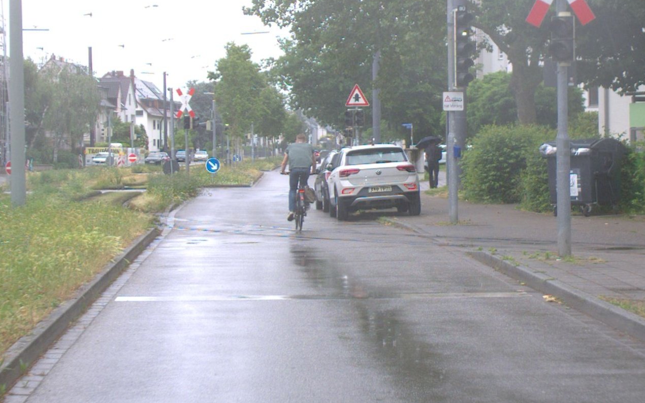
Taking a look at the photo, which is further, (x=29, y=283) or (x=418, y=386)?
(x=29, y=283)

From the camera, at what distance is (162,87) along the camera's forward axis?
72191mm

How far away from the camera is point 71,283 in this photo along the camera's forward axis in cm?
1599

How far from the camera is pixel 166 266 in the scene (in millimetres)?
22214

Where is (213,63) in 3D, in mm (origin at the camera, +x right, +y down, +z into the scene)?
(-4531, -5710, 72138)

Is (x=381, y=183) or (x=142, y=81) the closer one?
(x=381, y=183)

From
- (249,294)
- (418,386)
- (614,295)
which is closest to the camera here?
(418,386)

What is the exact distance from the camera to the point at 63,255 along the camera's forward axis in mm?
18327

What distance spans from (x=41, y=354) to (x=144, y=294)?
5.89m

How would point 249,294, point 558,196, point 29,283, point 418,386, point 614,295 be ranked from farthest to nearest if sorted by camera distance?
point 558,196
point 249,294
point 614,295
point 29,283
point 418,386

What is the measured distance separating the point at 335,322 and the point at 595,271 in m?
4.60

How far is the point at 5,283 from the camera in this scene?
1489 cm

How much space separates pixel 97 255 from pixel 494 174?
23874 mm

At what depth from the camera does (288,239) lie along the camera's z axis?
2808cm

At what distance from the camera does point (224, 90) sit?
7233 centimetres

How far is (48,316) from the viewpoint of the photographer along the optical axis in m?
13.6

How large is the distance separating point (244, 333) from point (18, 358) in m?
3.18

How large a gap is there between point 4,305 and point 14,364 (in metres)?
3.54

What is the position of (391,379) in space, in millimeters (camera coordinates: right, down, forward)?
(458, 1167, 11497)

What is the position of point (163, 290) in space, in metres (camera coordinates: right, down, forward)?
(-1.70, 0.94, 18.58)

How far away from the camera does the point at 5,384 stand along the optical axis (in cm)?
1034

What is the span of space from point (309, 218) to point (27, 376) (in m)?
19.7
